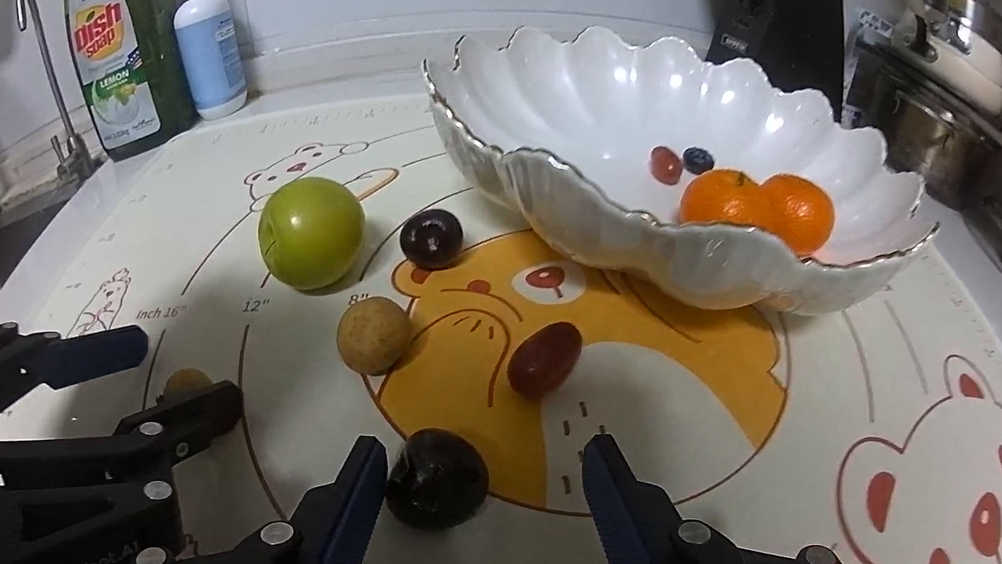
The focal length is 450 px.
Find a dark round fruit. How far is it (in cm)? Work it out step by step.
Position in the image: (438, 485)
Opposite edges: (395, 461), (480, 504)
Apparent size = √((480 − 395)² + (504 − 461)²) = 95 px
Actual size ≈ 2.6 cm
Depth = focal length × actual size / apparent size = 450 × 2.6 / 95 = 12.3 cm
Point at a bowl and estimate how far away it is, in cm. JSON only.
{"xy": [552, 127], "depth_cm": 28.2}
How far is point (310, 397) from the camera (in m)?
0.157
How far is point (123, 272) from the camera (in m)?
0.211
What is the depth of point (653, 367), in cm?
16.5
